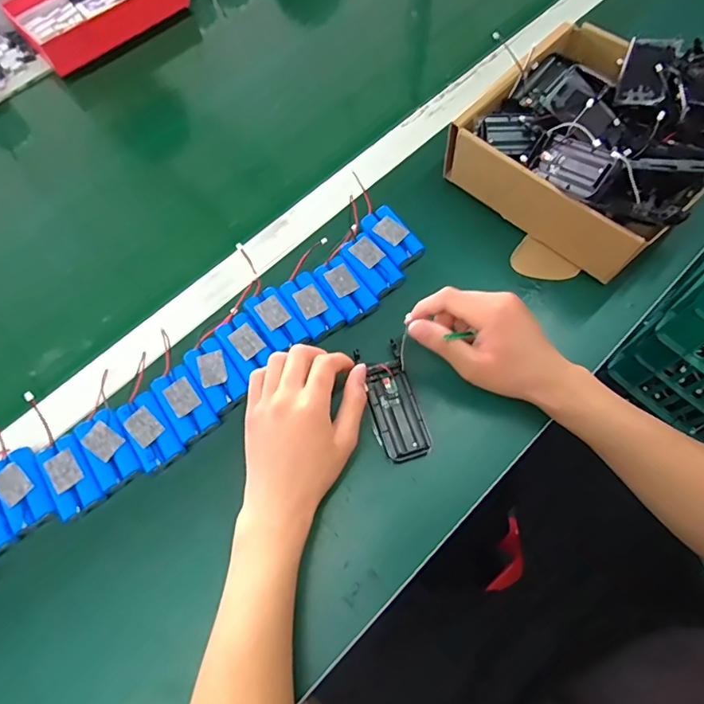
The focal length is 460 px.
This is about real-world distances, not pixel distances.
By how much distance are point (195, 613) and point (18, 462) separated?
19.7cm

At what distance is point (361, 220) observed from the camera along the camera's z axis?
0.474m

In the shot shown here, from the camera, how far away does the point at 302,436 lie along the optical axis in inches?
13.12

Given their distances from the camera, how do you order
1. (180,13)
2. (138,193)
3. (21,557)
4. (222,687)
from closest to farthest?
(222,687) < (21,557) < (180,13) < (138,193)

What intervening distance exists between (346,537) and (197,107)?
144.0 centimetres

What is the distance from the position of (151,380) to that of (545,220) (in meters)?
0.402

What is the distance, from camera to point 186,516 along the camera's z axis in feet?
1.280

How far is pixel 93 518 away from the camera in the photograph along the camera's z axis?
387 millimetres

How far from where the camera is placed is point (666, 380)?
569 mm

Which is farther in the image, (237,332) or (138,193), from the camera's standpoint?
(138,193)

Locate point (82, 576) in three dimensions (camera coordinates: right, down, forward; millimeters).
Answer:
(-222, 184, 377)

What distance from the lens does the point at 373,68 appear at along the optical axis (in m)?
1.278

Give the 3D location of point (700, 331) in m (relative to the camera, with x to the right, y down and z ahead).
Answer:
(0.368, -0.022, 0.488)

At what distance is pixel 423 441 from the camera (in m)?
0.395

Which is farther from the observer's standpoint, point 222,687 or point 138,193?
point 138,193

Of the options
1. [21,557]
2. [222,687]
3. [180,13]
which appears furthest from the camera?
[180,13]

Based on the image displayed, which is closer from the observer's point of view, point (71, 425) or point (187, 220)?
point (71, 425)

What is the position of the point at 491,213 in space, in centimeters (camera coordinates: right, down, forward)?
(14.9, -14.8, 49.1)

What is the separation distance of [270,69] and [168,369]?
1.244 m

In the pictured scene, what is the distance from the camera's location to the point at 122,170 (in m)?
1.459

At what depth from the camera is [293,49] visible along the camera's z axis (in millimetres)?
1301

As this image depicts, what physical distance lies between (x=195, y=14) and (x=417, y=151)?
0.509 meters

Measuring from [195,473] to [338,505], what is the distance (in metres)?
0.127
